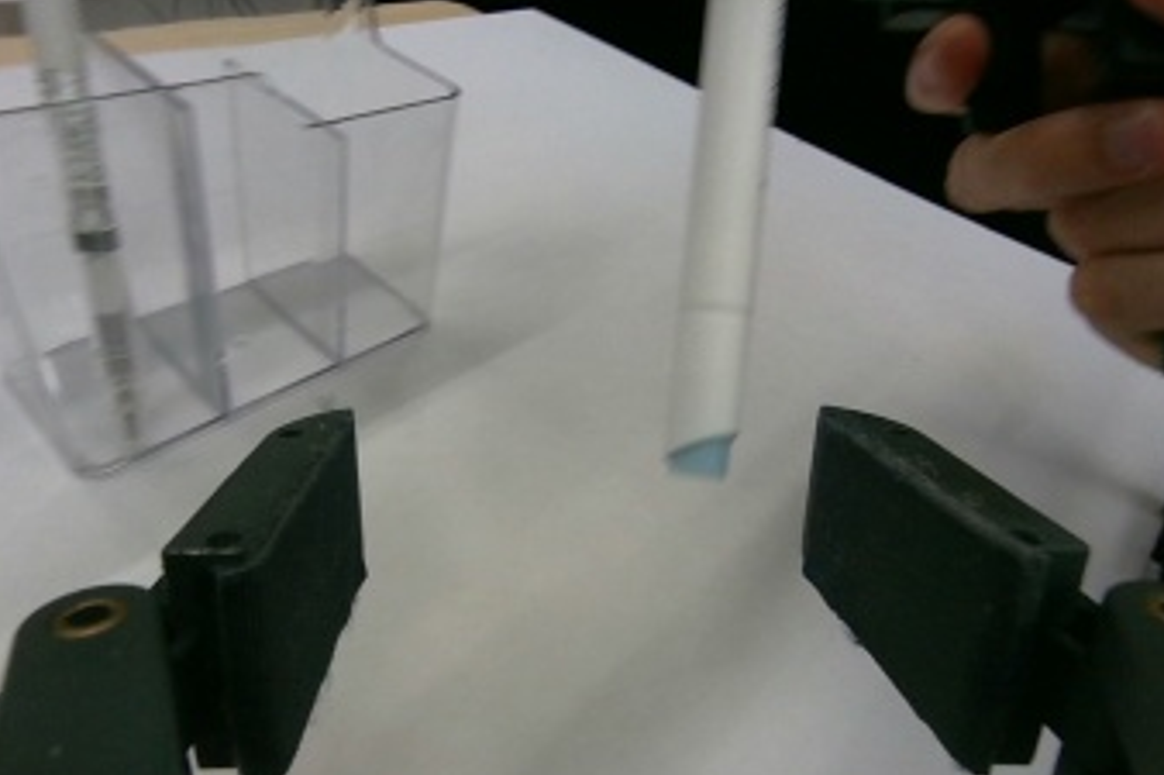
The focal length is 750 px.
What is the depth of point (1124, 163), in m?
0.145
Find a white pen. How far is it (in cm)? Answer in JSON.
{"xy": [738, 56], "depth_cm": 13.8}
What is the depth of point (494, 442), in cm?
24.1
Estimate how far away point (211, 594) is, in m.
0.065
